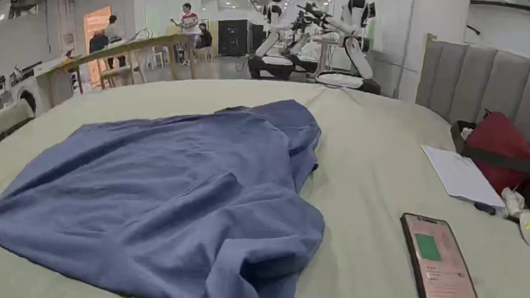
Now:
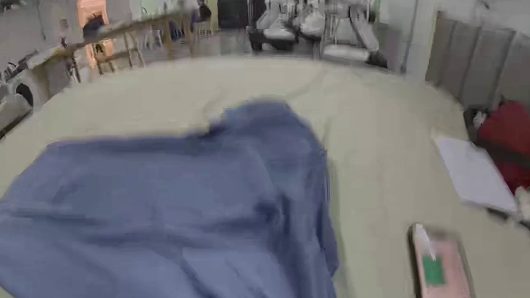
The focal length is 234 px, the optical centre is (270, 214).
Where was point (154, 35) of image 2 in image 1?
[156, 56]
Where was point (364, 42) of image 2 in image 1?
[358, 70]
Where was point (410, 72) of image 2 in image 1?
[402, 96]
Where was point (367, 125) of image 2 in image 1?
[361, 135]
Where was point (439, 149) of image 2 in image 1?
[428, 156]
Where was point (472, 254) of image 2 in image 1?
[464, 239]
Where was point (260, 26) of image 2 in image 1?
[259, 53]
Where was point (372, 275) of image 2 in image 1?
[371, 251]
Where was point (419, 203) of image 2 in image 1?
[410, 196]
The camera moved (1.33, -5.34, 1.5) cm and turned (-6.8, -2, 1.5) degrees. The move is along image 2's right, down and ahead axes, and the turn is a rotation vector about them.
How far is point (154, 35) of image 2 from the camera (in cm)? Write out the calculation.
In image 1: (156, 56)
Lens distortion: too large to triangulate
Depth ≈ 437.0 cm
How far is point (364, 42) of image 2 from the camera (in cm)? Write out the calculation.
In image 1: (358, 70)
Lens distortion: too large to triangulate
Depth ≈ 182.1 cm
